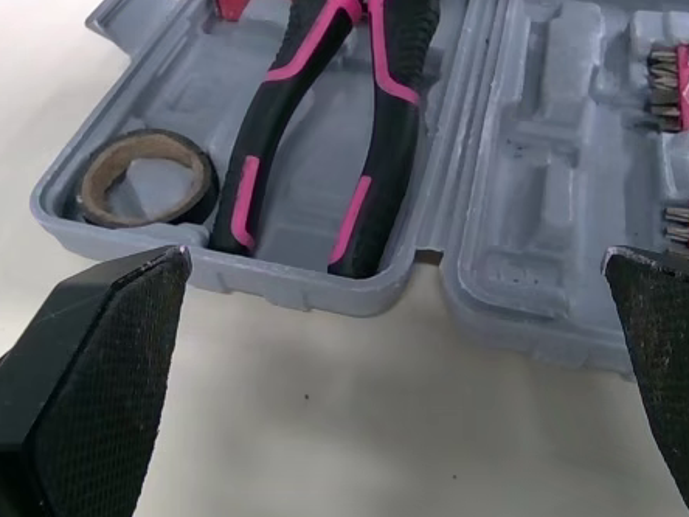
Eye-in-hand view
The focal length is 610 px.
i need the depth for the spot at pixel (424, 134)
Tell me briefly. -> That's 21 cm.
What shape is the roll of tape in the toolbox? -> It is ring-shaped, with a round open hole in the middle.
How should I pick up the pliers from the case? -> Grip them firmly by the padded handles and lift them straight up out of the tray.
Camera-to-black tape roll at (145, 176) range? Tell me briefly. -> Looks like 21 cm.
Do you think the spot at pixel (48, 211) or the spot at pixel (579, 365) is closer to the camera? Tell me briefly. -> The spot at pixel (579, 365), by the look of it.
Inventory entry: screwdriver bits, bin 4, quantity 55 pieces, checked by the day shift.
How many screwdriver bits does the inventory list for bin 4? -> 55 pieces
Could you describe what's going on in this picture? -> An open grey plastic tool case lies on a pale surface. Its left side holds black and pink pliers and a roll of tape, while small metal bits are visible in the right side. Two dark gripper fingers reach in from the bottom corners of the view.
